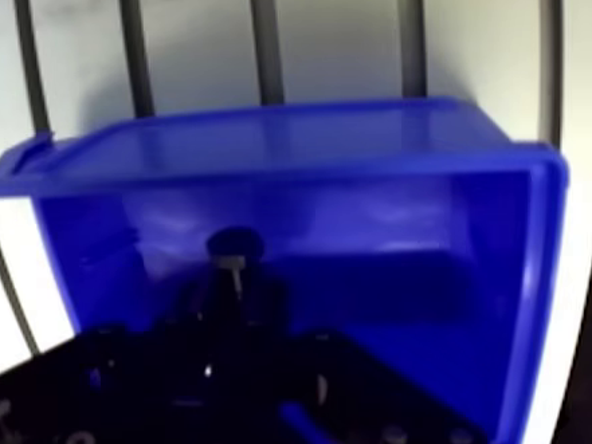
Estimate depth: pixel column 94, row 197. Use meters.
Approx. 0.187 m.
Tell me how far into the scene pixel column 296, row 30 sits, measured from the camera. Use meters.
Approx. 0.169 m.
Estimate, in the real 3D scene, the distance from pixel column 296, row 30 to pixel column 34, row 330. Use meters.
Approx. 0.198 m.
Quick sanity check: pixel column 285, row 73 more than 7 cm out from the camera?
Yes.
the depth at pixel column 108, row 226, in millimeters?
Approx. 194 mm.
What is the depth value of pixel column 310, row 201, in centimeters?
Approx. 19.0 cm.
